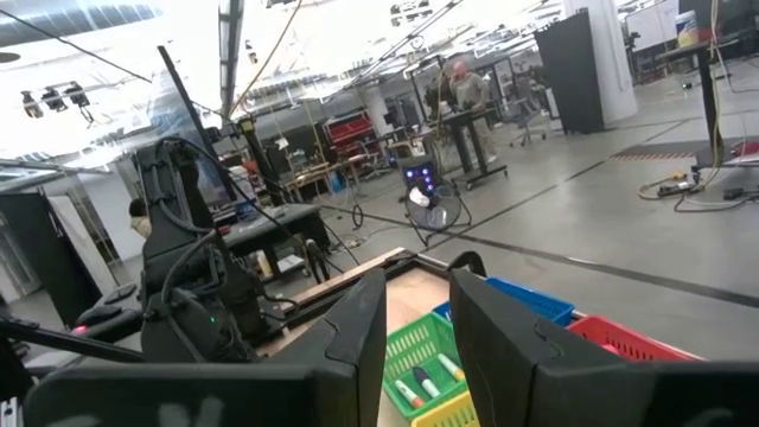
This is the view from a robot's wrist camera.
the green tray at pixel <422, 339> lateral offset from jaws (inches; positive means right) ... 1.8
required lateral move for the yellow marker at pixel <448, 365> ... right
measured depth of the green tray (inches) ... 20.4
